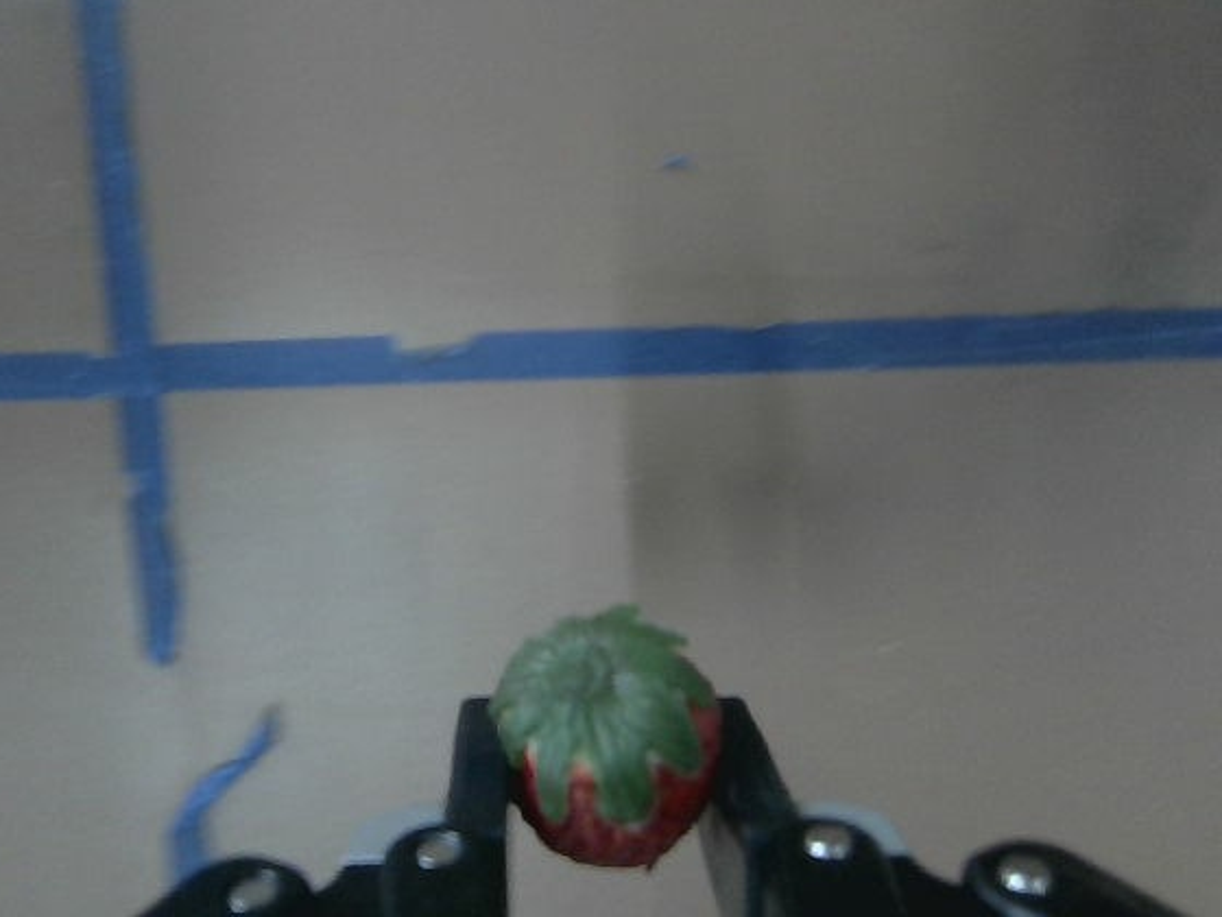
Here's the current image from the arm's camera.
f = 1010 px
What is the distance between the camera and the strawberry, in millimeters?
125
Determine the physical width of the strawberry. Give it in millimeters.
29
